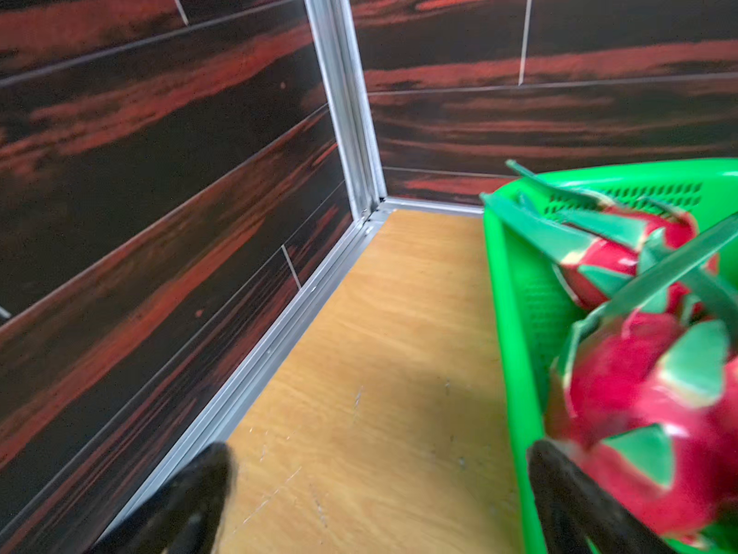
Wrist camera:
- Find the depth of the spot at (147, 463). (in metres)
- approx. 0.329m
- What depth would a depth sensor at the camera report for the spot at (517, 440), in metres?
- approx. 0.152m
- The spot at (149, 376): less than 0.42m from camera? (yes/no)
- yes
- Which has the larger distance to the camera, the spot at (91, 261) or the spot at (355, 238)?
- the spot at (355, 238)
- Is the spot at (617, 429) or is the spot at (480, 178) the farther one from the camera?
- the spot at (480, 178)
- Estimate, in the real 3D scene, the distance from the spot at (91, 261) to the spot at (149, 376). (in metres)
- approx. 0.121m
